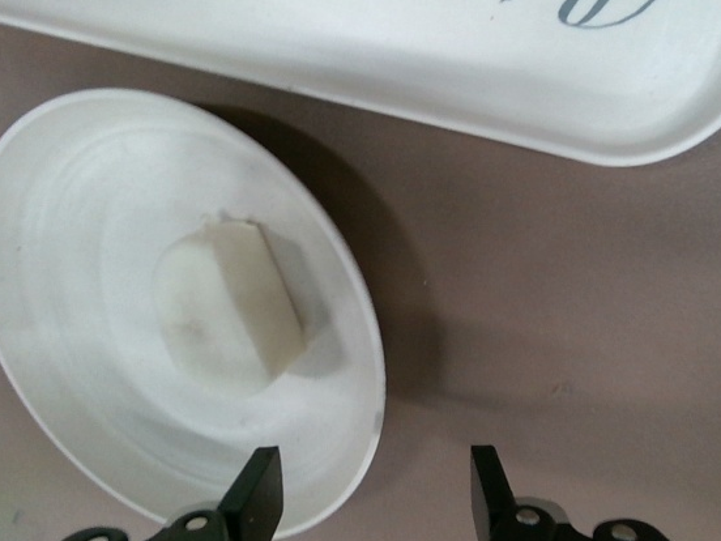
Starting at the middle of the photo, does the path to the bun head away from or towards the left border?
towards
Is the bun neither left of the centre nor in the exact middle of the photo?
no
